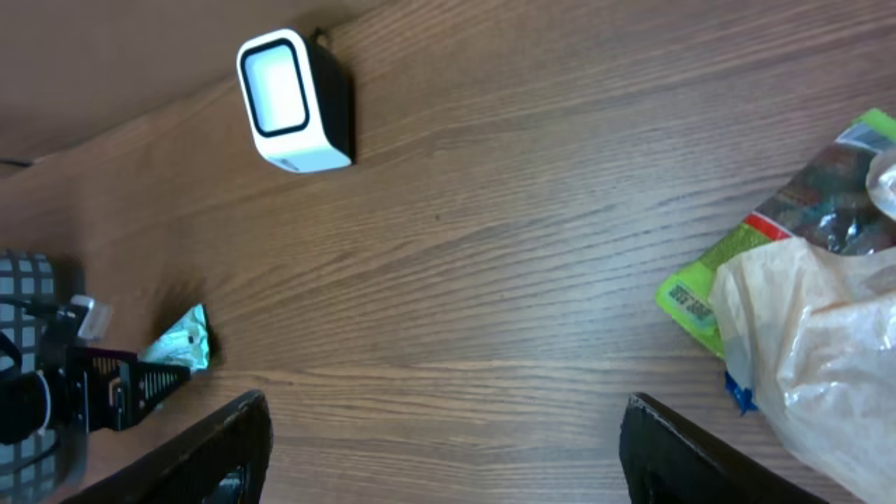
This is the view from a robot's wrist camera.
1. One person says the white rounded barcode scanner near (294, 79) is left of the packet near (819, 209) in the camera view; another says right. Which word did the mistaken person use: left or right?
right
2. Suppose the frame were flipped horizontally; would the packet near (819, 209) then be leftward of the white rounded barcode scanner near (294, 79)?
yes
